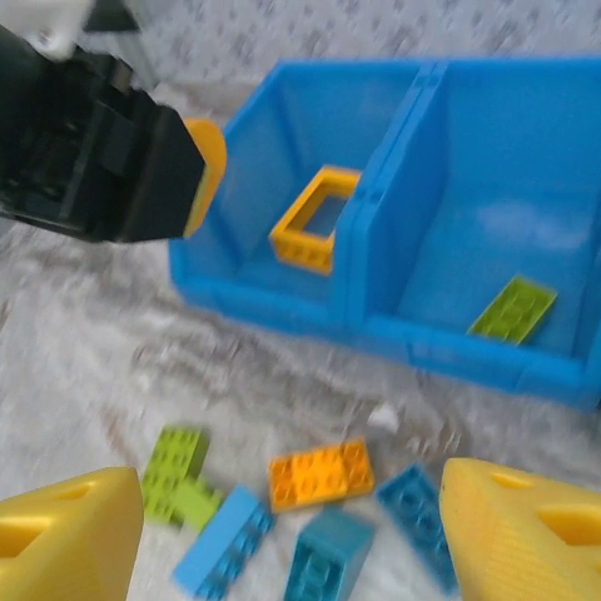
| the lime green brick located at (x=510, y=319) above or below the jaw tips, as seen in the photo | Above. |
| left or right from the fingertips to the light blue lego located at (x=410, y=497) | Right. |
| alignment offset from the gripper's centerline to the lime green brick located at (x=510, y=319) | 15.4 centimeters right, 8.2 centimeters down. |
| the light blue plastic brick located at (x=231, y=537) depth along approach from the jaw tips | 12.8 centimeters. |
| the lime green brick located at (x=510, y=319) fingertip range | 28.5 centimeters. |
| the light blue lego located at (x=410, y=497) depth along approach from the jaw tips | 13.8 centimeters. |
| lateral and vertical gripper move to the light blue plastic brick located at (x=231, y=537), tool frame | 3.2 centimeters left, 17.3 centimeters down. |
